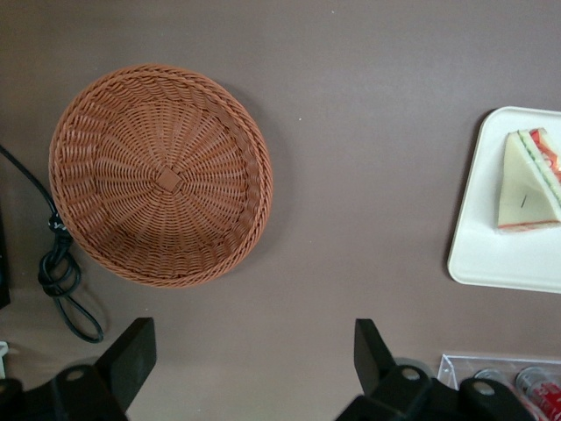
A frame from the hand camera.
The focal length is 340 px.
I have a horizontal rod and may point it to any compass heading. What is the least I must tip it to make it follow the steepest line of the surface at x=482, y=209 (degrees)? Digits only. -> 1
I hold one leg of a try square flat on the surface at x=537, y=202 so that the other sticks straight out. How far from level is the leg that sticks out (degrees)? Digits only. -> 3
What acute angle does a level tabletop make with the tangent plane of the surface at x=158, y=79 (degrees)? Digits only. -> 58
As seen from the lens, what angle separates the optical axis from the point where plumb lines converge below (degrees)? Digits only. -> 13
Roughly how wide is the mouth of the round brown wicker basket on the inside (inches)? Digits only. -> 10.7
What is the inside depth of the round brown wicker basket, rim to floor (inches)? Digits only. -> 1.8
